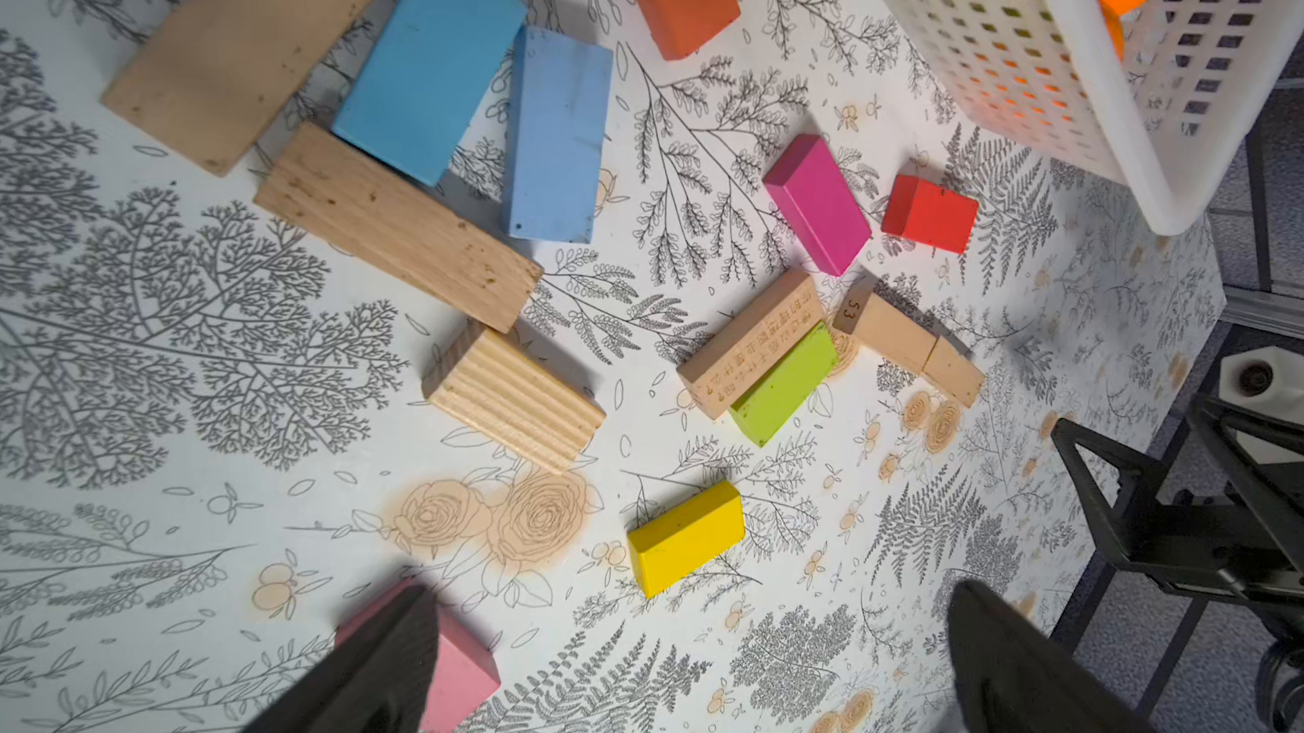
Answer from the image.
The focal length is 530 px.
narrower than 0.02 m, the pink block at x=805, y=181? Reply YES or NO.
NO.
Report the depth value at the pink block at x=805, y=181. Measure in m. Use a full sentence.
Seen from the camera, the pink block at x=805, y=181 lies at a depth of 0.227 m.
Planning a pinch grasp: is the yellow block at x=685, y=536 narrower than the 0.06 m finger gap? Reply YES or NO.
YES.
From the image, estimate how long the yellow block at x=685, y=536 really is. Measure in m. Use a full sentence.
A ruler laid along the yellow block at x=685, y=536 would read about 0.059 m.
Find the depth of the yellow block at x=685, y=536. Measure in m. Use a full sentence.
Measured from the camera, the yellow block at x=685, y=536 is 0.249 m away.
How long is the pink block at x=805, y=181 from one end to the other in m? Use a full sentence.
The longest side of the pink block at x=805, y=181 is approximately 0.061 m.
